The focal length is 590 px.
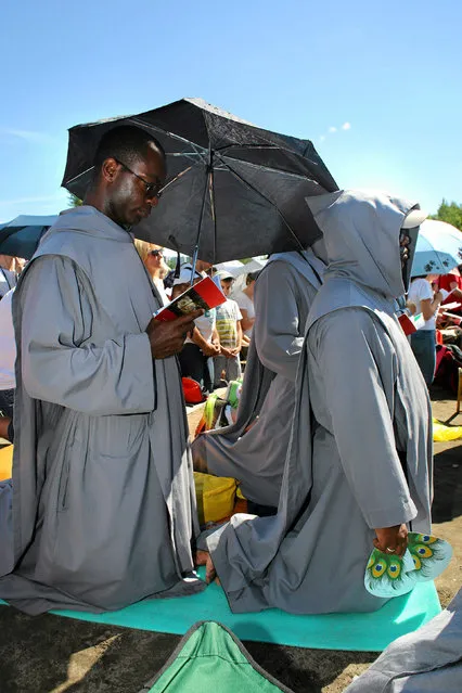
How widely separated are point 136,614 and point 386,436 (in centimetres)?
151

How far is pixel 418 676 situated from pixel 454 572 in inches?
99.1

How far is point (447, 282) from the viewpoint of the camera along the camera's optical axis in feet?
43.0

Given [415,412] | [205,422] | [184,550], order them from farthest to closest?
[205,422] > [184,550] > [415,412]

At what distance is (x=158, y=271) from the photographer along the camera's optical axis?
654 centimetres

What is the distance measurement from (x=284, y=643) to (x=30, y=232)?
20.3ft

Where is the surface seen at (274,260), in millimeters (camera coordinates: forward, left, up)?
(3959, -293, 571)

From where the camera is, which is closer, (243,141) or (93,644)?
(93,644)

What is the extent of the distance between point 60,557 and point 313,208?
2.09 m

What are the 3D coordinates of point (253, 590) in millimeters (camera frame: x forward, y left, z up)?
(2896, -108, -1190)

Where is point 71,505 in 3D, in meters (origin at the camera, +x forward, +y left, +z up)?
(2.83, 0.76, -0.76)

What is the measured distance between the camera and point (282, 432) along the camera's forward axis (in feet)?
12.6

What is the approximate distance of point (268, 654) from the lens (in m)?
2.61

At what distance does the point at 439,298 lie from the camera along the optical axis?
7863mm

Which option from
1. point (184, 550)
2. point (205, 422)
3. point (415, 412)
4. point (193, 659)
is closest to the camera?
point (193, 659)

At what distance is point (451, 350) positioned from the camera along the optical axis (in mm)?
8094

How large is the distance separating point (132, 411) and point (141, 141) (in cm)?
128

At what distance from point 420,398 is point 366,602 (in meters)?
1.01

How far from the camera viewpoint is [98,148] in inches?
120

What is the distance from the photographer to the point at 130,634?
2738mm

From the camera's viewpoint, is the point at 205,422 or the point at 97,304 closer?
the point at 97,304

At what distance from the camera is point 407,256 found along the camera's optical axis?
2.73 metres
